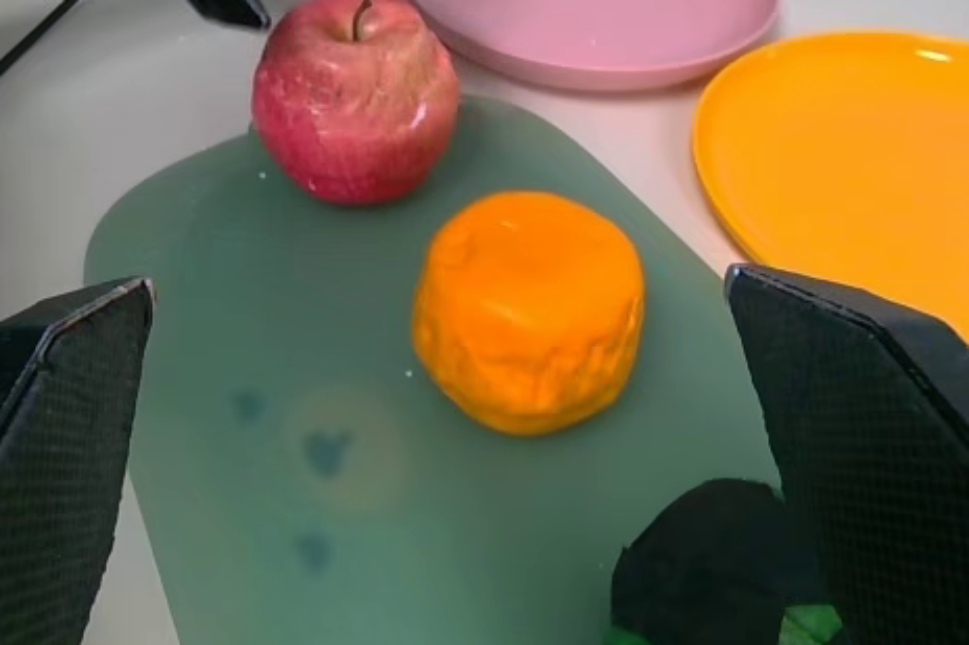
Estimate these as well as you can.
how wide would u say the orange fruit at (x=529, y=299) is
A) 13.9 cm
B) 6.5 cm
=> B
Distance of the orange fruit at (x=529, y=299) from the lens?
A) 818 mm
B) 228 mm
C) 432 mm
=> B
